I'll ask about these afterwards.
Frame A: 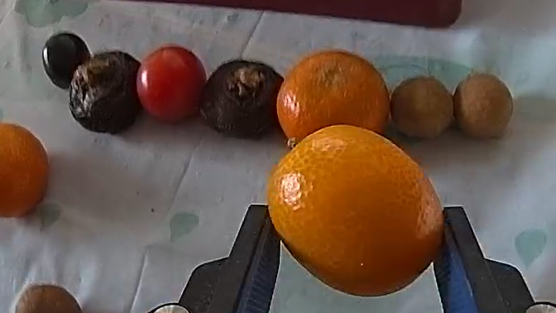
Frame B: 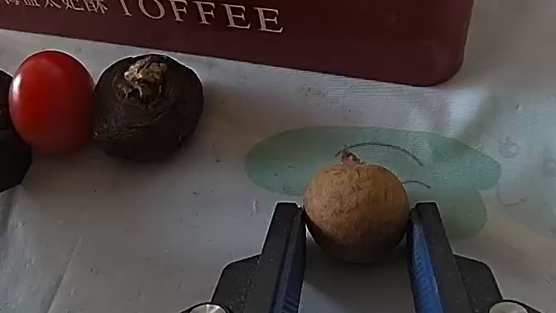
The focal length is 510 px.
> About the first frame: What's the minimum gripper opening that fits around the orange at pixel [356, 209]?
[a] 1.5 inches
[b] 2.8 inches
[a]
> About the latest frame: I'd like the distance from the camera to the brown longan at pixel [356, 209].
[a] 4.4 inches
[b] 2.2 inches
[a]
